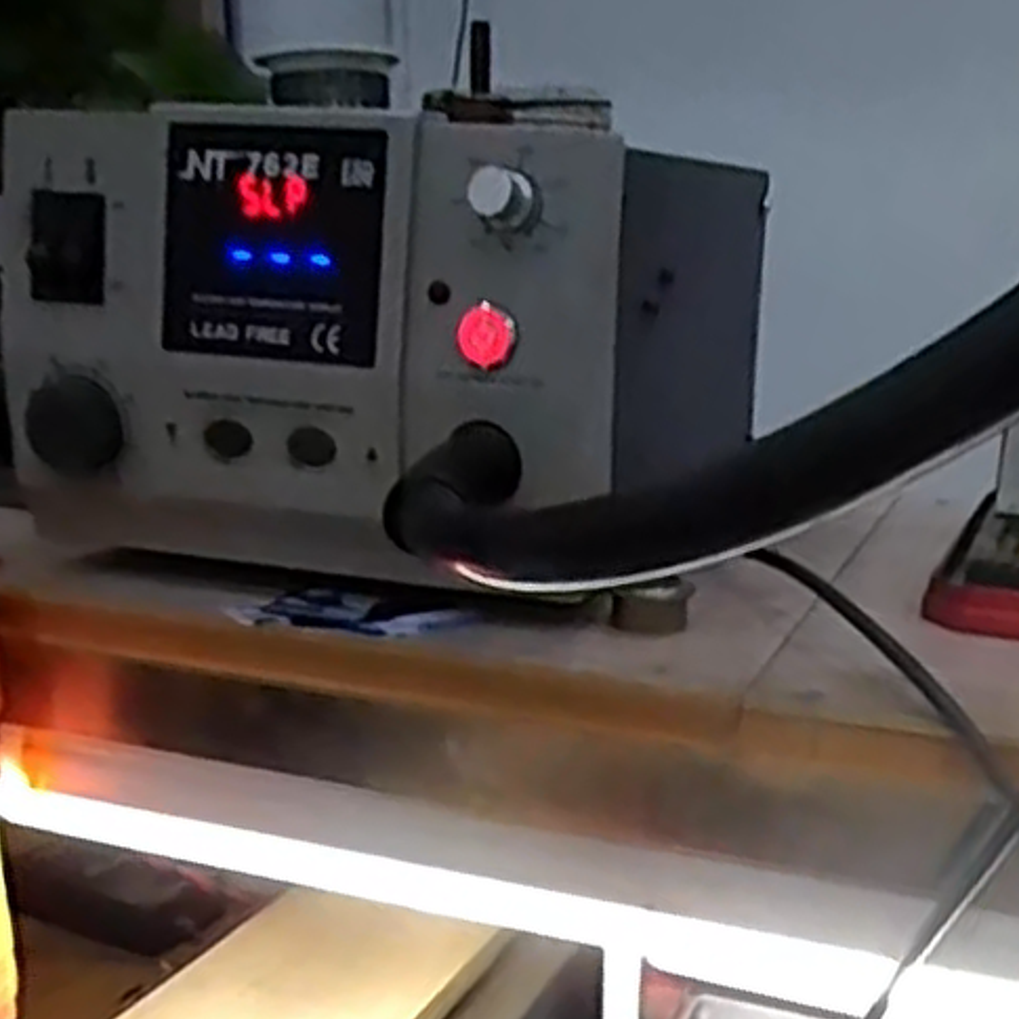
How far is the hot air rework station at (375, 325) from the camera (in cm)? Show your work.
Endpoints: (0, 340), (759, 340)
Physical size ≈ 26.9 cm
Apparent size = 759 − 0 = 759 px
Focal length ≈ 1330 px
Distance from the camera = focal length × physical size / apparent size = 1330 × 26.9 / 759 = 47.1 cm
